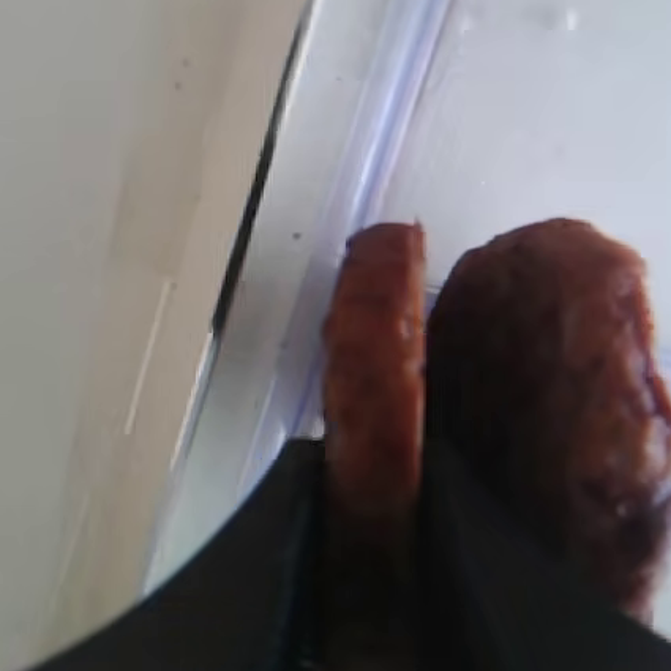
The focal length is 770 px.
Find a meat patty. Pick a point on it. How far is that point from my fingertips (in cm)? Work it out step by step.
Where the fingertips would meet: pixel (364, 490), depth ≈ 12.2 cm
Meat patty: pixel (374, 314), depth ≈ 10.4 cm
Forward = object depth − fingertip depth = 10.4 − 12.2 = -1.8 cm
Right of the fingertips ≈ 0.1 cm
Down from the fingertips ≈ -2.8 cm
Total distance = √(forward² + right² + down²) = √((-1.8)² + 0.1² + (-2.8)²) = 3.3 cm
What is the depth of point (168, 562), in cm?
19.6
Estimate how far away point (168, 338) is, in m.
0.174
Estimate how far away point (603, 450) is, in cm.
9.8
